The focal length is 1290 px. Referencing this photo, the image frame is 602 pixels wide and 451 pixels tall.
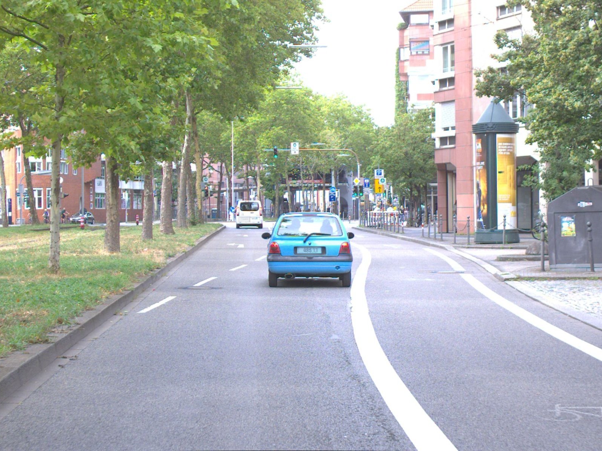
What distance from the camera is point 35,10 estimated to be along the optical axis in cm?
2079

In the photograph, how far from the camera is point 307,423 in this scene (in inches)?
357

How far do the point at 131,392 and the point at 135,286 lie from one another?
34.0ft

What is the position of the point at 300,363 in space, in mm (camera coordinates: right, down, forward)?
(-5, 1322, 12448)

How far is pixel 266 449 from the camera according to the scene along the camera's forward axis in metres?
8.07

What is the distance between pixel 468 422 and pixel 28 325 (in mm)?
5962

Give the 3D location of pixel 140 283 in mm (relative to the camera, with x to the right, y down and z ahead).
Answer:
(-2728, 976, 21918)

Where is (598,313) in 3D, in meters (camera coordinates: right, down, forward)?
(4.22, 1.24, 18.38)

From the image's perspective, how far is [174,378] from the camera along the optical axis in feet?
36.9

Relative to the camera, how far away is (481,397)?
400 inches

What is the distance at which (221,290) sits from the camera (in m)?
22.9

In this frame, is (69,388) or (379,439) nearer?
(379,439)

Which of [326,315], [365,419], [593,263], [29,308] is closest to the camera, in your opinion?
[365,419]

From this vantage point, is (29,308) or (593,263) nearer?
(29,308)

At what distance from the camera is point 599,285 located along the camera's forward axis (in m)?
24.2

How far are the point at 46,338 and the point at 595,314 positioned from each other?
877 cm

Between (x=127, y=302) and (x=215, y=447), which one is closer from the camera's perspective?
(x=215, y=447)

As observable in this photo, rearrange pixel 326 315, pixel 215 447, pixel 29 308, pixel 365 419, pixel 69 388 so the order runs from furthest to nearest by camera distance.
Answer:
pixel 326 315 > pixel 29 308 > pixel 69 388 > pixel 365 419 > pixel 215 447

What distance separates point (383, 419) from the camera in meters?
9.22

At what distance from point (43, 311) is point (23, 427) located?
6.66 metres

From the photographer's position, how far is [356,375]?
11470 mm

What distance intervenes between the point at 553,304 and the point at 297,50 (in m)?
38.3

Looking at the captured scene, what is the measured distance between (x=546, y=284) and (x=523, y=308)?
594 centimetres
